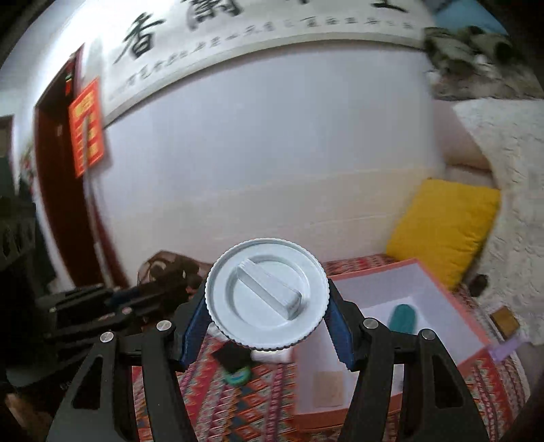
(1) What is the distance between the camera and the white wall @ column 272, row 153 (mm)?
Solution: 706 millimetres
(2) Distance between the white wall @ column 272, row 153 and point column 209, row 357 please
Give it in mm.
Solution: 669 millimetres
(3) Estimate depth: point column 118, row 147. Give it in mm.
Solution: 765 millimetres
(4) which one is more distant point column 192, row 74 or point column 255, row 281
Solution: point column 192, row 74
